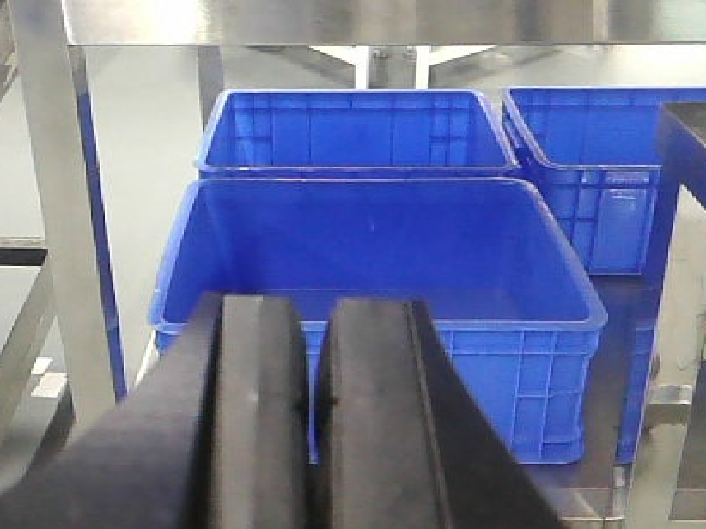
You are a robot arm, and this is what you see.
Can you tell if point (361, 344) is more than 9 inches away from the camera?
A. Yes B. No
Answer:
B.
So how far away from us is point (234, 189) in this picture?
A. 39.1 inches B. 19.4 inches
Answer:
A.
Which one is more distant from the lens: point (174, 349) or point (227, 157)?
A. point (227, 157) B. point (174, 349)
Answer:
A.
